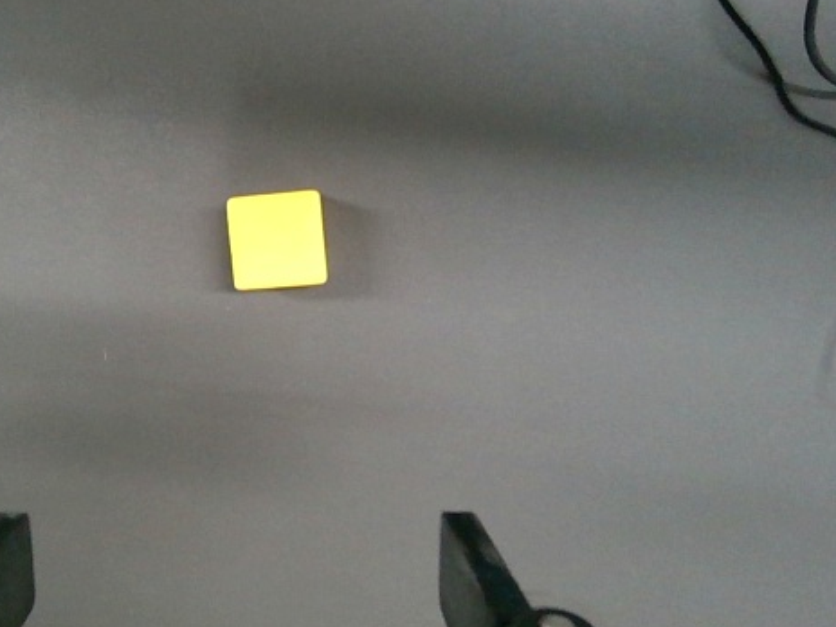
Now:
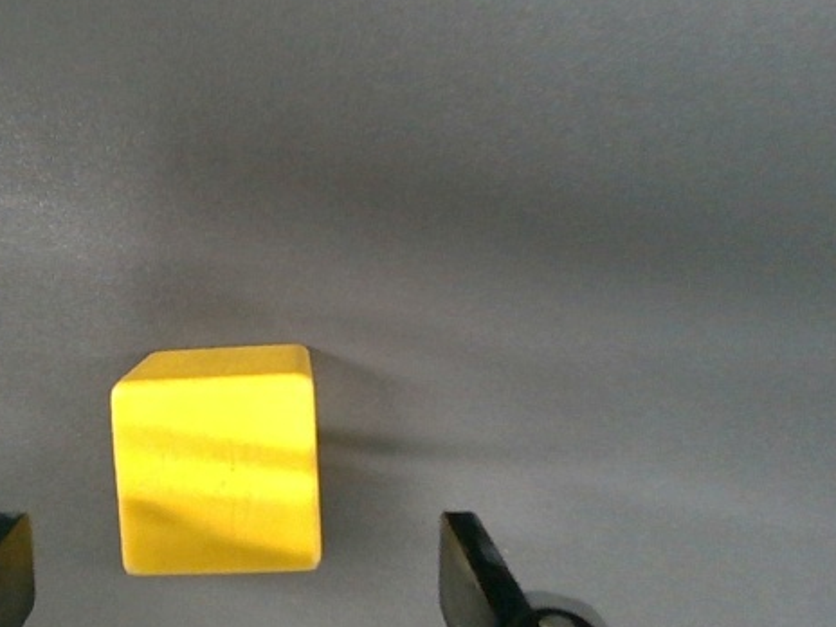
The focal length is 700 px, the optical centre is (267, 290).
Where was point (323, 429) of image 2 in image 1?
[324, 237]
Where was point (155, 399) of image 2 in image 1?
[242, 204]
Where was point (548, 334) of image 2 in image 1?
[440, 182]
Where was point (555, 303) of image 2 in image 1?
[443, 165]
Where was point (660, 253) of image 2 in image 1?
[498, 136]
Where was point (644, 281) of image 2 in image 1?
[490, 151]
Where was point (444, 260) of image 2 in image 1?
[383, 145]
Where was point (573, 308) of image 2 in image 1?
[453, 167]
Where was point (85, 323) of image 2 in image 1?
[198, 187]
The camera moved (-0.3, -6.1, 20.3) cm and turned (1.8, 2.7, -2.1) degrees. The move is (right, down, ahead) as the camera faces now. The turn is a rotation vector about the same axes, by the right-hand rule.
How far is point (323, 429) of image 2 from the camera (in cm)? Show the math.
In image 1: (324, 237)
Lens distortion: small
Without the rotation = (324, 237) rotated by (-1.8, -2.7, 2.1) degrees = (292, 261)
Disparity in y = 261 − 429 = -168 px
Pixels from centre = 261 − 290 = -29 px
Depth = (focal length × move down − pixels from centre × move ahead) ÷ disparity = (700 × (-6.1) − (-29) × 20.3) ÷ (-168) = (-4270 − (-588.7)) ÷ (-168) = -3681.3 ÷ (-168) = 21.9 cm
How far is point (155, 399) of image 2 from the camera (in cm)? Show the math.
In image 1: (242, 204)
Lens distortion: small
Without the rotation = (242, 204) rotated by (-1.8, -2.7, 2.1) degrees = (212, 225)
Disparity in y = 225 − 399 = -174 px
Pixels from centre = 225 − 290 = -65 px
Depth = (focal length × move down − pixels from centre × move ahead) ÷ disparity = (700 × (-6.1) − (-65) × 20.3) ÷ (-174) = (-4270 − (-1319.5)) ÷ (-174) = -2950.5 ÷ (-174) = 17.0 cm
